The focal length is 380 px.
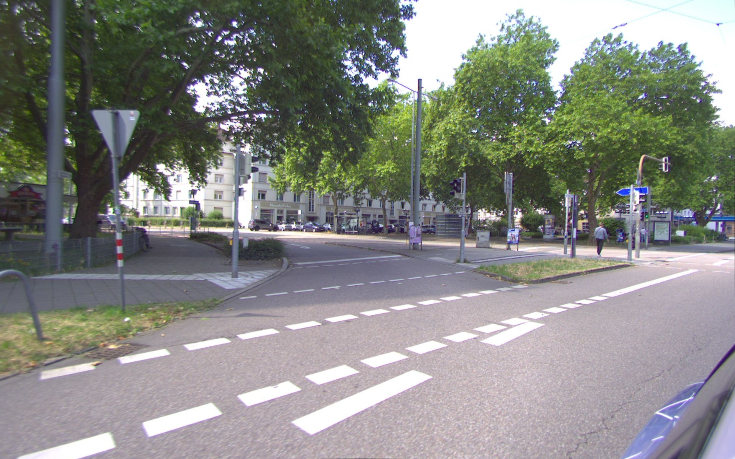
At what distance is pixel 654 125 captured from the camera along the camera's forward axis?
27.2 meters

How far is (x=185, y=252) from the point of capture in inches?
717

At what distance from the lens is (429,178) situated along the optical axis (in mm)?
43288

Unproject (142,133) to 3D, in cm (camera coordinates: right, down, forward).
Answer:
(-987, -395, 1704)

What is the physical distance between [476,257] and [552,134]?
23426 millimetres

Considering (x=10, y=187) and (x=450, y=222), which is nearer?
(x=10, y=187)

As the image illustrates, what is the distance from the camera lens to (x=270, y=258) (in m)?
15.4

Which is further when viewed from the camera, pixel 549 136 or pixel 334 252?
pixel 549 136

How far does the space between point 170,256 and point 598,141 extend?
32.4 meters

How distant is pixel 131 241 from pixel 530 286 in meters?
14.6

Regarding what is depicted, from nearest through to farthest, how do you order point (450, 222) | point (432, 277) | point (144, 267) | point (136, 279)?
1. point (136, 279)
2. point (432, 277)
3. point (144, 267)
4. point (450, 222)

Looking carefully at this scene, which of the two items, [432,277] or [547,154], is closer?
[432,277]

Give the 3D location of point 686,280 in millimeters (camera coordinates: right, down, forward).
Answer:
(9316, 1542, 10925)

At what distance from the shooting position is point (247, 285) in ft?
29.5

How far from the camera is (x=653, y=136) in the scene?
27589mm

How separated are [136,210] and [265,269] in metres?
78.7

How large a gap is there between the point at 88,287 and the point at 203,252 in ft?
38.2

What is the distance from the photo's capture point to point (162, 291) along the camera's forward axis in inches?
304

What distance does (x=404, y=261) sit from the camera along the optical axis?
597 inches

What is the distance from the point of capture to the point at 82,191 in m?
15.7

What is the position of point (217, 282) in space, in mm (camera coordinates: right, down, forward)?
(-3513, 1342, 9174)

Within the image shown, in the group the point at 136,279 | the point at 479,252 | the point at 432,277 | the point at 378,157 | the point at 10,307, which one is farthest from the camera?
the point at 378,157

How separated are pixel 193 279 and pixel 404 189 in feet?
142
